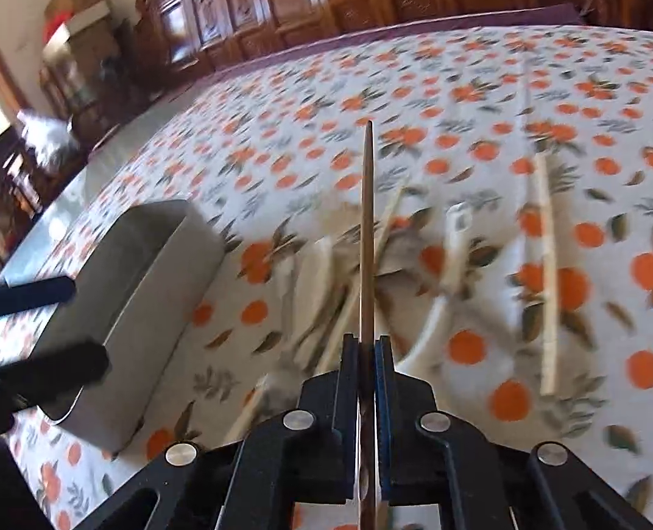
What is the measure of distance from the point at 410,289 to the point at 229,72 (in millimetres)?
1526

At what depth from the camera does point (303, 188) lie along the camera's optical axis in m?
0.336

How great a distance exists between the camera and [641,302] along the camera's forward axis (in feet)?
0.489

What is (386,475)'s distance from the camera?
69 millimetres

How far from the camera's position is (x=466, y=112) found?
32.7cm

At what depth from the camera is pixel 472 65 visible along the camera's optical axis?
0.401m

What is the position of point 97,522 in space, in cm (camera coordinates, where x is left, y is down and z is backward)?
(4.4, 4.7, -4.7)

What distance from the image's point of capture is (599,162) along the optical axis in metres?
0.222

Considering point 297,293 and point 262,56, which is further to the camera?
point 262,56

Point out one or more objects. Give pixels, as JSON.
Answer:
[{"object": "dark chopstick", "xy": [366, 234]}]

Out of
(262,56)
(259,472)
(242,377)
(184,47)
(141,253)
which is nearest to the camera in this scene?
(259,472)

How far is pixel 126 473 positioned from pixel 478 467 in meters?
0.243

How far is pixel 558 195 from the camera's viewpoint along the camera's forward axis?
220 mm

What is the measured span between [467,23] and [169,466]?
3.808 feet

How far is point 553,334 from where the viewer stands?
161 millimetres

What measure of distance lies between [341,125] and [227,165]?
0.148 m

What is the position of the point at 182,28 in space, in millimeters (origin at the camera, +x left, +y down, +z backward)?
(749, -1156, -1494)

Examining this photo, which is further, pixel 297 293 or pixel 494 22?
pixel 494 22
